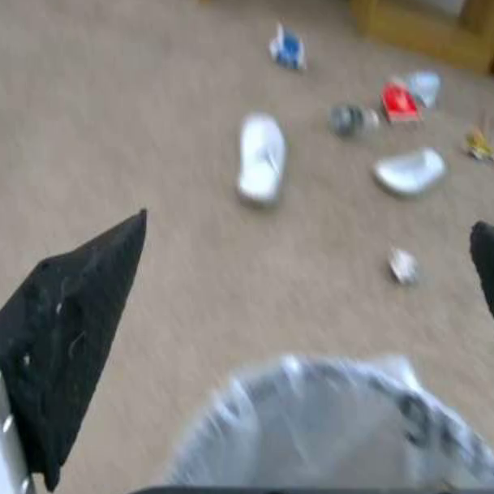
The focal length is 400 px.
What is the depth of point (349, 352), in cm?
64.7
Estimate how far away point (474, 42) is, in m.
1.722
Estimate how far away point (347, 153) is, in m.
1.027
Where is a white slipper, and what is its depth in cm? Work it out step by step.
Pixel: (264, 148)
Edge pixels: (241, 157), (284, 160)
Size in pixels = √((284 − 241)² + (160 − 157)²) = 43 px
Physical size ≈ 9.9 cm
Distance from the camera = focal length × physical size / size in pixels = 400 × 9.9 / 43 = 92.1 cm
